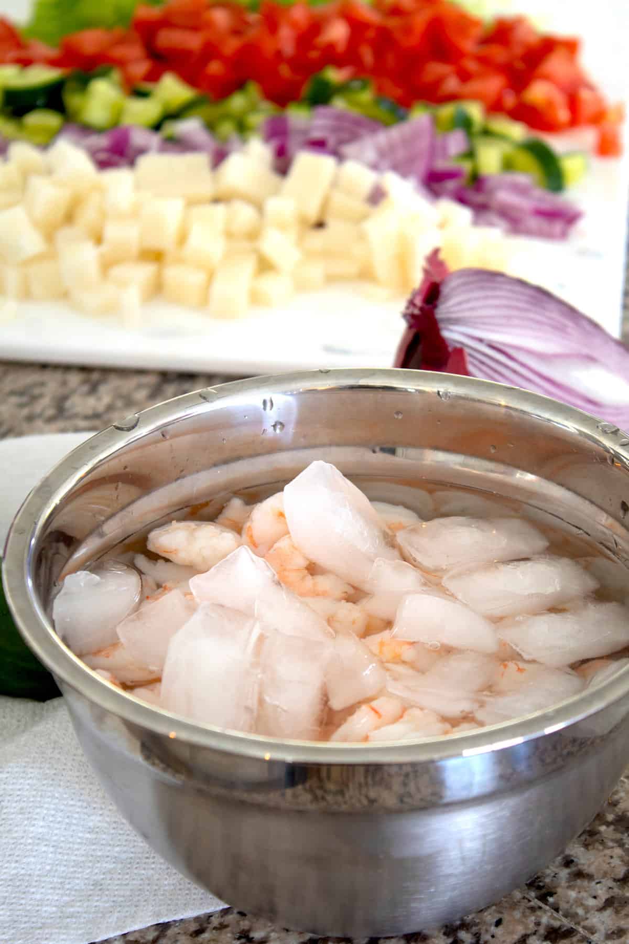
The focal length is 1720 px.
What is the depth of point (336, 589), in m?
0.587
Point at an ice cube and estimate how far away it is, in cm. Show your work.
Position in the image: (521, 585)
Opposite edges: (451, 591), (596, 580)
Apparent span = √((596 - 451)² + (591 - 580)²) = 145 px
True span ≈ 4.9 cm
Distance from the camera = focal length × true span / apparent span = 1720 × 4.9 / 145 = 58.1 cm
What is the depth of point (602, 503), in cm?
59.0
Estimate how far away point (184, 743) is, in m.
0.493
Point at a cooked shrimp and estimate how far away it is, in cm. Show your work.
Position in the image: (193, 543)
Opposite edges: (146, 541), (239, 545)
Apparent span = √((239 - 146)² + (545 - 541)²) = 93 px
True span ≈ 3.2 cm
Distance from the camera = focal length × true span / apparent span = 1720 × 3.2 / 93 = 59.2 cm
